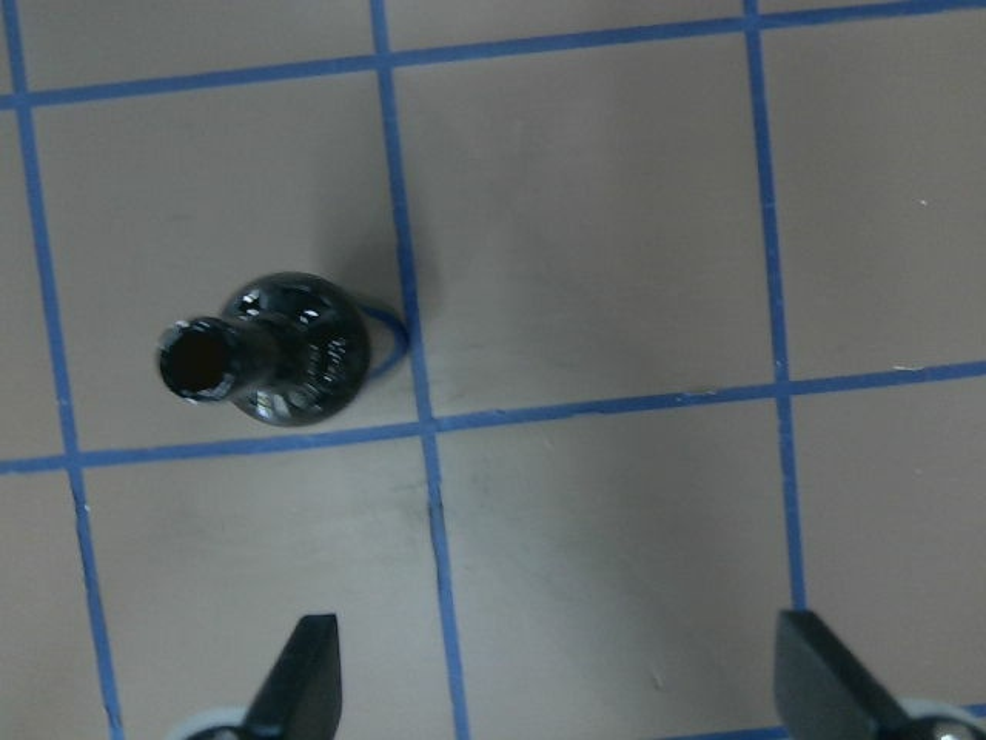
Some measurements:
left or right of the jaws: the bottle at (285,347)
Looks like left.
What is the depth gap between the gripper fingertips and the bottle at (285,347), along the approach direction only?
12.9 cm forward.
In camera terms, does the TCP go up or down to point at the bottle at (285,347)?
The answer is up.
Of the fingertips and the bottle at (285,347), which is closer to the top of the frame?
The bottle at (285,347) is nearer the top of the frame than the fingertips.
